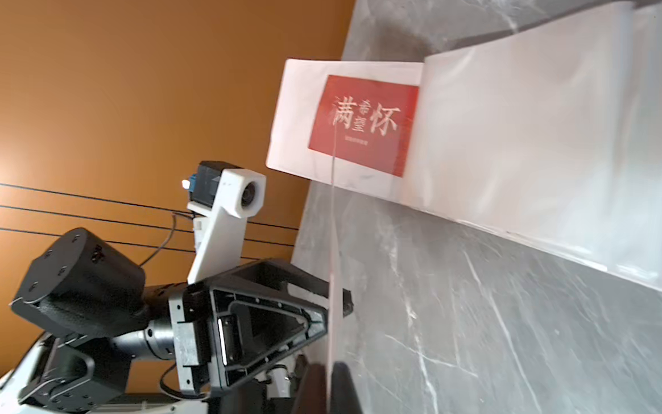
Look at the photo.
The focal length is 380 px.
1. What depth would a depth sensor at the camera report for pixel column 624, row 80?
Approximately 22.4 cm.
2. What depth would a depth sensor at the camera report for pixel column 599, row 322?
Approximately 23.4 cm.
3. What depth would a depth sensor at the camera report for pixel column 471, row 168?
Approximately 32.1 cm.
4. What depth would a depth sensor at the camera report for pixel column 578, row 31?
Approximately 24.9 cm.
5. What depth would a depth sensor at the camera report for pixel column 610, row 203?
Approximately 22.6 cm.
6. What depth would a depth sensor at the camera report for pixel column 335, row 138?
Approximately 46.5 cm.
7. For this image, determine the depth of pixel column 533, row 152.
Depth: 27.3 cm.
8. Please give distance of pixel column 624, row 80 from pixel column 610, row 203.
Around 7.0 cm.
